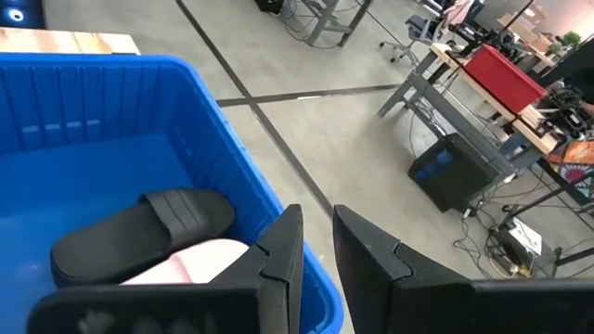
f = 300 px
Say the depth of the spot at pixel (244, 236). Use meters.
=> 0.546 meters
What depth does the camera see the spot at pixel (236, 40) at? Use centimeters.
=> 272.0 centimeters
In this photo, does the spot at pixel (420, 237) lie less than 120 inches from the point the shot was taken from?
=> yes
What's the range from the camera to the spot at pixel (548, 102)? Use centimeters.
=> 238.3 centimeters
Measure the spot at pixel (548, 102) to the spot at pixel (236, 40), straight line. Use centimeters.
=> 266.2 centimeters
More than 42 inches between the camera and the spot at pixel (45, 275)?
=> no
